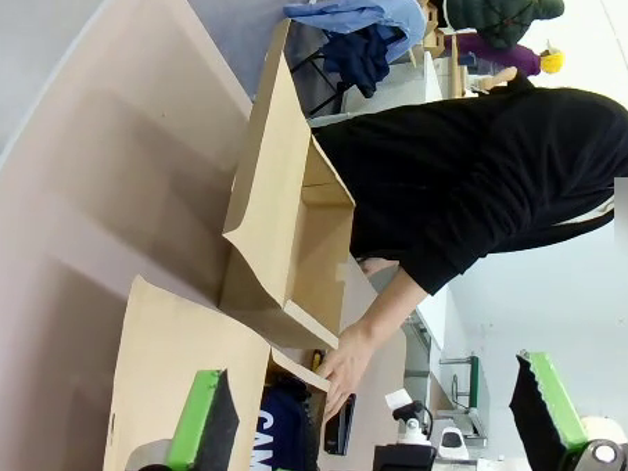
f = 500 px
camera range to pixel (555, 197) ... 83.8 cm
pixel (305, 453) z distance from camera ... 55.6 cm
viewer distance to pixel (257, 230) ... 44.9 cm
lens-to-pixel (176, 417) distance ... 37.7 cm
